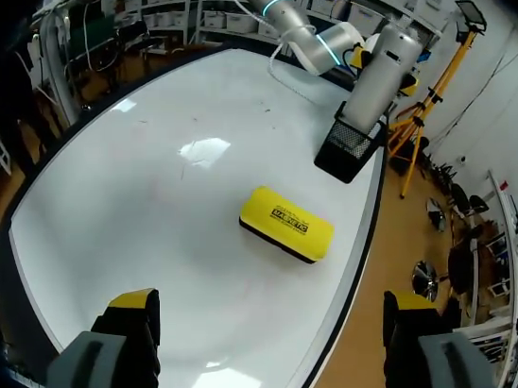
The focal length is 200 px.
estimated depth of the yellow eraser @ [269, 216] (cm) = 22.6
